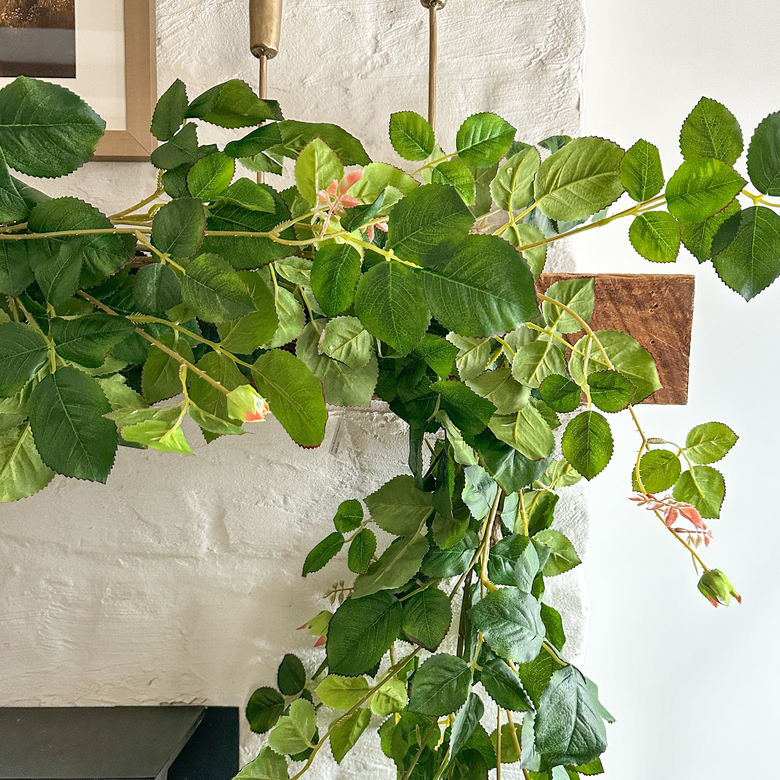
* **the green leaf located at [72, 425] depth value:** 594 millimetres
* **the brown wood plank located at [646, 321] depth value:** 908 millimetres
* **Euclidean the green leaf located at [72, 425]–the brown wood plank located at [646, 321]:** 595 millimetres
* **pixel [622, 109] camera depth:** 1154 millimetres
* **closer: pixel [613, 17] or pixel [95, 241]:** pixel [95, 241]
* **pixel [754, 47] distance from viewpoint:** 1163 millimetres
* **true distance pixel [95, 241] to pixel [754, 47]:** 959 millimetres
